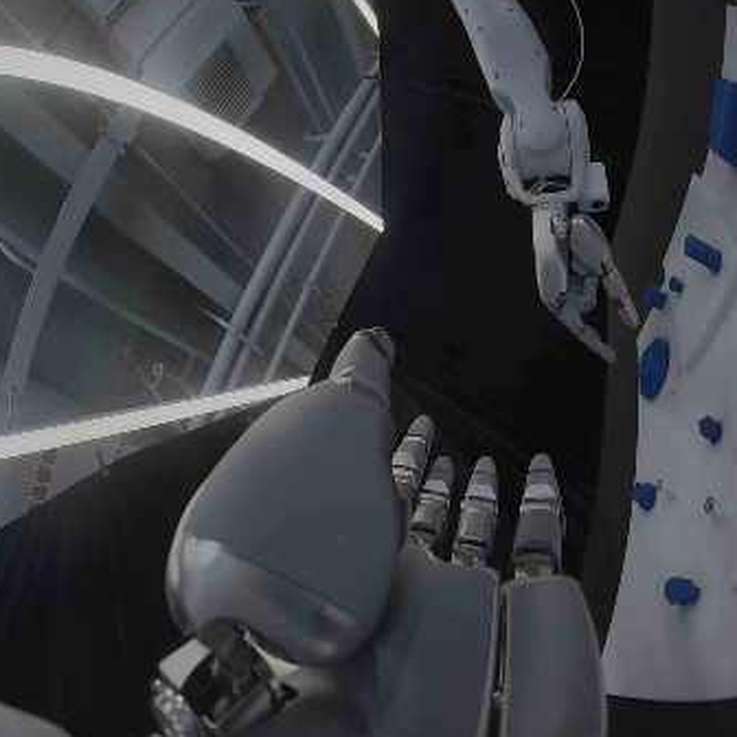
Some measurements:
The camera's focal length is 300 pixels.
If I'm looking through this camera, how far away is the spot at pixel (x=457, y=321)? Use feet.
4.3 feet
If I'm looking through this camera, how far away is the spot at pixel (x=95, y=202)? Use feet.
4.0 feet
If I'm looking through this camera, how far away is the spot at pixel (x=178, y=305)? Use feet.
6.7 feet
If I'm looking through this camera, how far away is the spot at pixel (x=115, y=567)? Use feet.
1.5 feet
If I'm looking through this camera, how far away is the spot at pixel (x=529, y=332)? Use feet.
3.6 feet
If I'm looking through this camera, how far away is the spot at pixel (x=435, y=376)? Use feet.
4.0 feet
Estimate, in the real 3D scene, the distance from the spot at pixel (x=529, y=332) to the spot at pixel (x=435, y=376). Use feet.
1.3 feet
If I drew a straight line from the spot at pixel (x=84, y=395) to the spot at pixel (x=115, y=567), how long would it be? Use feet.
6.7 feet
